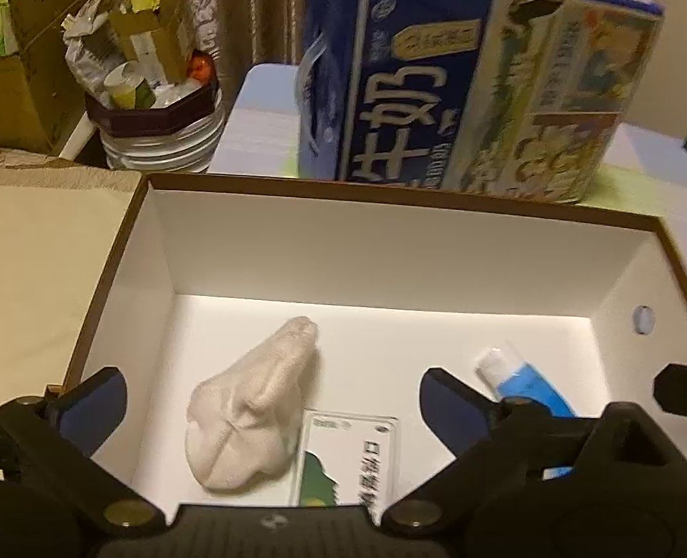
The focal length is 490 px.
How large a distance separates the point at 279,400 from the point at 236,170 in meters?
0.27

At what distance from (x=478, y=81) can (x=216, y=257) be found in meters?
0.21

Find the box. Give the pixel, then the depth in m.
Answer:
[417, 246], 0.304 m

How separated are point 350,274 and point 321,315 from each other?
4.3 cm

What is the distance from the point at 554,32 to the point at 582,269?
16.7 cm

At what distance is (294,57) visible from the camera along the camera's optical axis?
1.41 m

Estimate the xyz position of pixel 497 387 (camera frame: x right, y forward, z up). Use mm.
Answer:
(105, 315, -73)

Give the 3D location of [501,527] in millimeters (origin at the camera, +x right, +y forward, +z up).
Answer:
(23, 59, -34)

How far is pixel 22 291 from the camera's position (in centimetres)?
64.9

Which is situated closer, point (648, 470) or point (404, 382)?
point (648, 470)

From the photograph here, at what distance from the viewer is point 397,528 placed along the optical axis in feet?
0.20

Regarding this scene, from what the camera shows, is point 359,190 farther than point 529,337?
No

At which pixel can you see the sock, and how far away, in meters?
(252,423), 0.243 meters

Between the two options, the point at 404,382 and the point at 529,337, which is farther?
the point at 529,337

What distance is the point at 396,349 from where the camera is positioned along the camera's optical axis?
0.34 metres

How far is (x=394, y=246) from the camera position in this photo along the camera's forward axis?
304mm

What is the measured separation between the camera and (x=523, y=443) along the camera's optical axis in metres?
0.08

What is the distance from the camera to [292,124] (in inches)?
19.43

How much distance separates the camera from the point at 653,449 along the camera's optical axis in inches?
2.96
